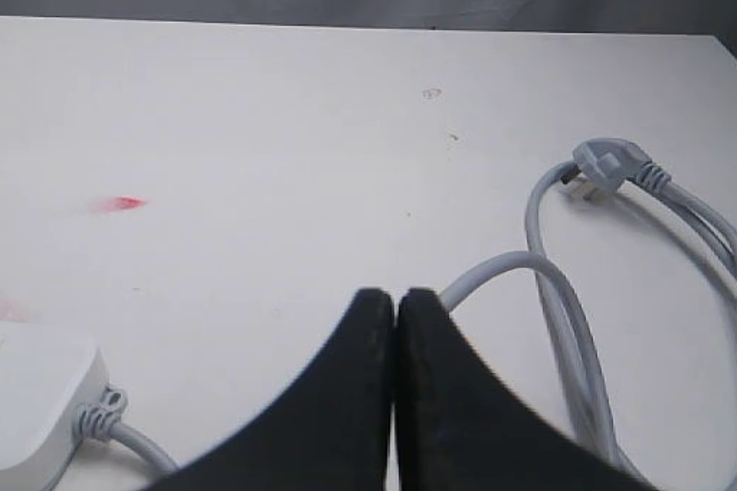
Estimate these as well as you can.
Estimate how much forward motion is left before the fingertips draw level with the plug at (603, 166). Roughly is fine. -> 30 centimeters
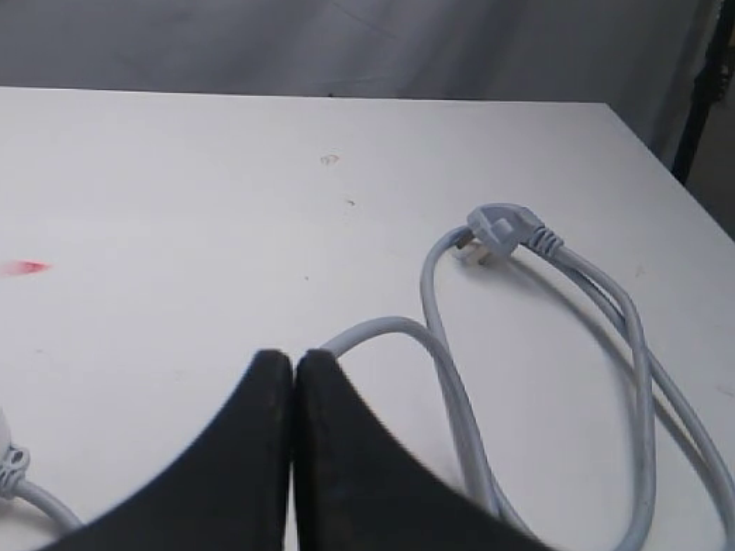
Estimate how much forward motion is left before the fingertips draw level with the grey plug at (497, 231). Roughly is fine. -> 30 centimeters
